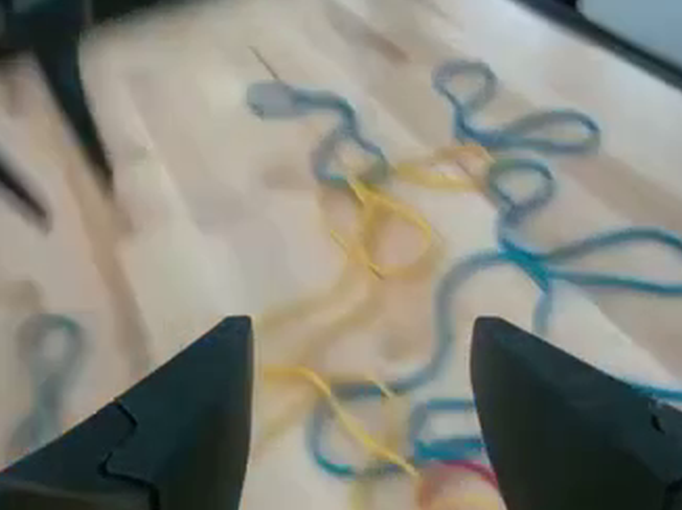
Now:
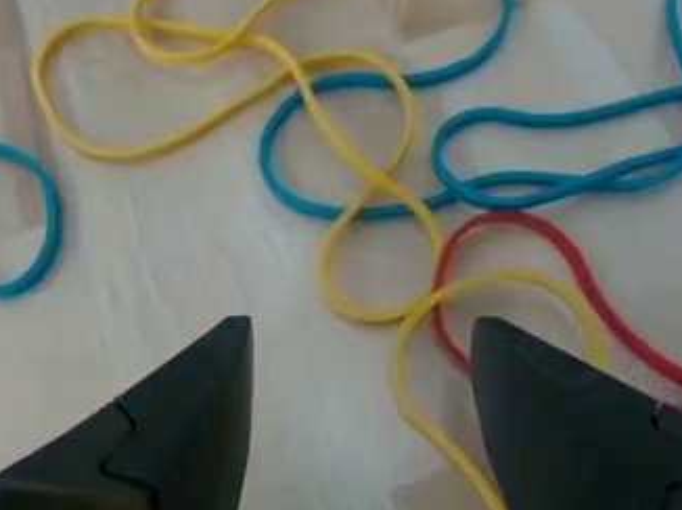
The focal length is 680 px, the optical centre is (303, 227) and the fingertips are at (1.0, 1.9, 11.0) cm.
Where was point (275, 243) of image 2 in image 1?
[322, 495]
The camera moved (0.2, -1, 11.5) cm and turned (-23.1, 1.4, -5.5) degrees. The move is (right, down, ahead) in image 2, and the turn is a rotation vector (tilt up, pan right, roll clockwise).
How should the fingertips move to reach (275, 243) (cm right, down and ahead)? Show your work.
In image 1: (322, 495)
Lens distortion: small, but the point shifts too little to triangulate reliably
Depth by eye ≈ 14.6 cm
Right of the camera = (x - centre x) · depth / focal length = (275 - 303) · 14.6 / 680 = -0.6 cm
Down from the camera = (y - centre y) · depth / focal length = (243 - 227) · 14.6 / 680 = 0.3 cm
From the fingertips = (right, down, depth) - fingertips = (-0.6, 0.3, 14.6) - (1.0, 1.9, 11.0) = (-1.6, -1.6, 3.6) cm
Is that point where the fingertips would close? no
